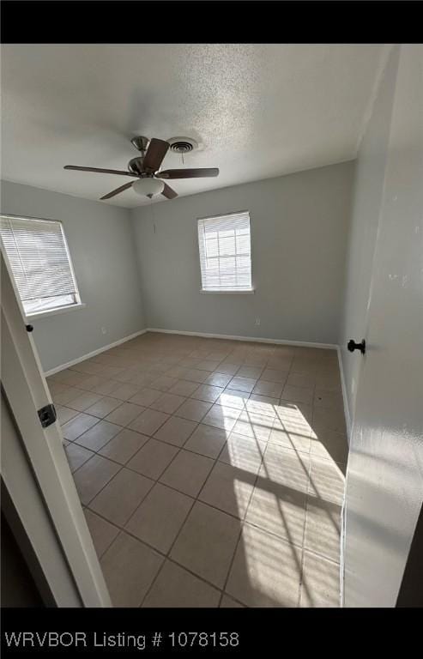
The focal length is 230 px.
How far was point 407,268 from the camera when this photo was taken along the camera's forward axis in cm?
51

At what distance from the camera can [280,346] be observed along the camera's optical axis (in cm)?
361

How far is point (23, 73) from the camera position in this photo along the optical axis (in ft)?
4.04

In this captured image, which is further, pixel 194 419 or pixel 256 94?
pixel 194 419

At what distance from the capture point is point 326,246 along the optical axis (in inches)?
119

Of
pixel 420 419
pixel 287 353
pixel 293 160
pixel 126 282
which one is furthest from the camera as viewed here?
pixel 126 282

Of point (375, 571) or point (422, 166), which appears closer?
point (422, 166)

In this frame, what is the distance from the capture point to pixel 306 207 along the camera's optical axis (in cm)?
300

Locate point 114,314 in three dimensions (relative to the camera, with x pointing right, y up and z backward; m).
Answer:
(-1.77, 0.27, -4.11)

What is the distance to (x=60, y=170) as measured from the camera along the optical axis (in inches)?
96.1

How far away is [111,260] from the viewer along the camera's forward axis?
156 inches

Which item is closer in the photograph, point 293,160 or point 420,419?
point 420,419

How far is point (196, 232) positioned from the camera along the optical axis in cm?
375

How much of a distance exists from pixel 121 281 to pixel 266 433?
3.59 metres

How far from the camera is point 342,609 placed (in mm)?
521

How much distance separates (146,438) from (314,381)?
74.2 inches

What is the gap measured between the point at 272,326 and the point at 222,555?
2957mm

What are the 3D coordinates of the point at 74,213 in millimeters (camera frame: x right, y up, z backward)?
(-2021, 1712, -3314)

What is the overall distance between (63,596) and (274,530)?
3.39ft

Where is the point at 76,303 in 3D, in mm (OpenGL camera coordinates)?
(-2120, 412, -3543)

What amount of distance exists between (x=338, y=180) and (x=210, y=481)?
11.5 ft

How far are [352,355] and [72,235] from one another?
3.88 meters

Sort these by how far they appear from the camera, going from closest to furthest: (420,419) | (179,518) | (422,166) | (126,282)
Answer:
1. (420,419)
2. (422,166)
3. (179,518)
4. (126,282)
